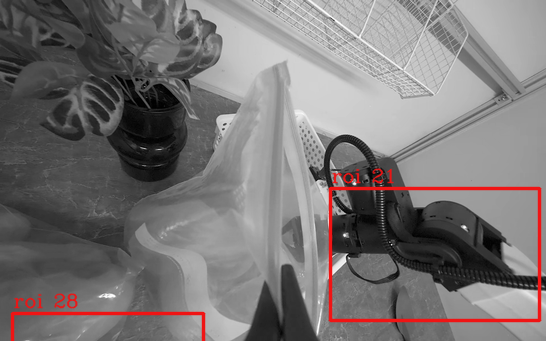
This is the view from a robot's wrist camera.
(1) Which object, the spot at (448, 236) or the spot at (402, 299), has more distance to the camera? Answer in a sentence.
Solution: For the spot at (448, 236) versus the spot at (402, 299), the deeper object is the spot at (402, 299).
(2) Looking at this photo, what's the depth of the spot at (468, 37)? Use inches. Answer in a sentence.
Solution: The depth of the spot at (468, 37) is 17.0 inches.
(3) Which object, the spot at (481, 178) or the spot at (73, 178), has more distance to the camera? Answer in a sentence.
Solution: Between the spot at (481, 178) and the spot at (73, 178), the more distant from the lens is the spot at (481, 178).
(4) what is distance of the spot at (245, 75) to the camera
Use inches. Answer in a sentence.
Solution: Along the camera's viewing axis, the spot at (245, 75) is 20.1 inches out.
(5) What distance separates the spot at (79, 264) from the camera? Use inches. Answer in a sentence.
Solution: Looking through the camera, the spot at (79, 264) is about 8.2 inches away.
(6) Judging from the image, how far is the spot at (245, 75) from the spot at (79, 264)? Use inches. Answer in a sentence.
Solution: The Euclidean distance from the spot at (245, 75) to the spot at (79, 264) measures 18.3 inches.
